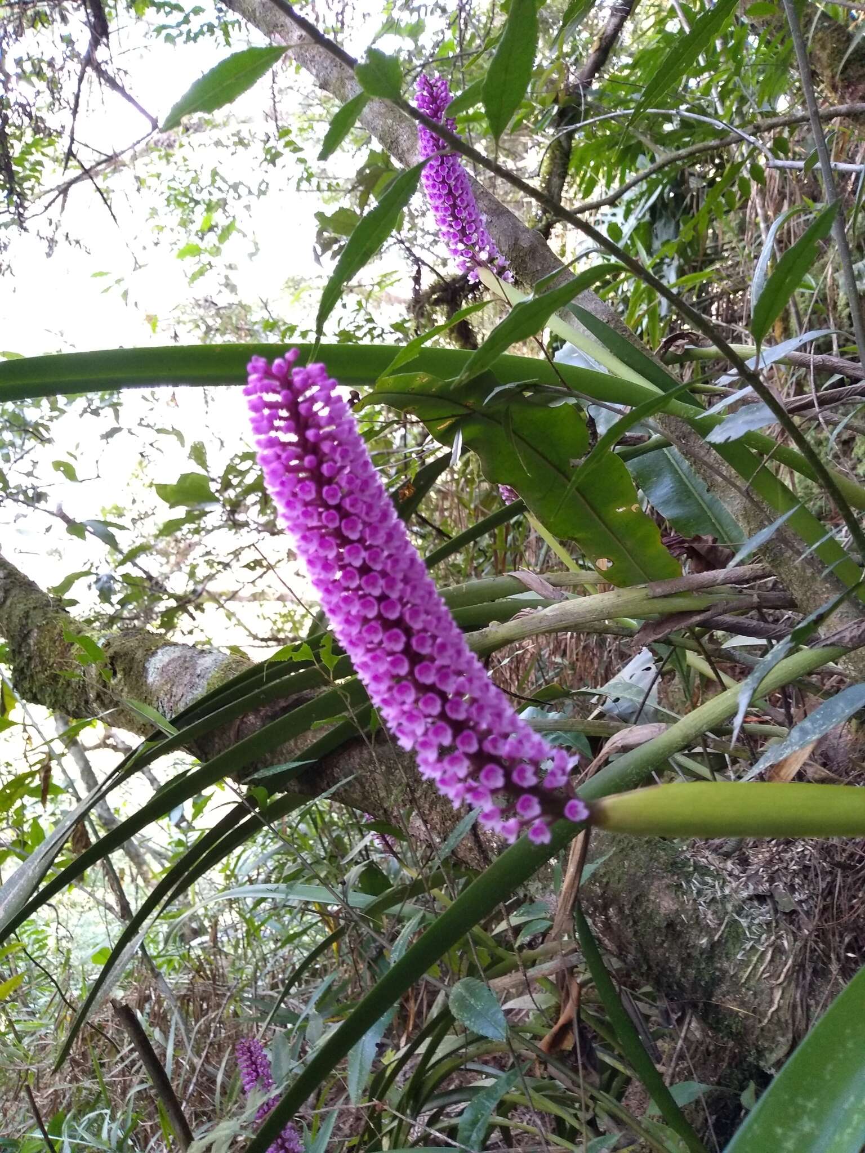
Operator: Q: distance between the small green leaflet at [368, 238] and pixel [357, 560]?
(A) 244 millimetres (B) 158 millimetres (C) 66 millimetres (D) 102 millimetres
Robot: B
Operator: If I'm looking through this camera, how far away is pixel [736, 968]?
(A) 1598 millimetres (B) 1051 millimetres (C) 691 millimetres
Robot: C
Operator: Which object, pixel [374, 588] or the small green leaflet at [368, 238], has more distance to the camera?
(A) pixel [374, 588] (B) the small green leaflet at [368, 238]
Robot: B
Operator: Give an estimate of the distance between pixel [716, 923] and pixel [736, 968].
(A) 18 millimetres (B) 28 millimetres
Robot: B
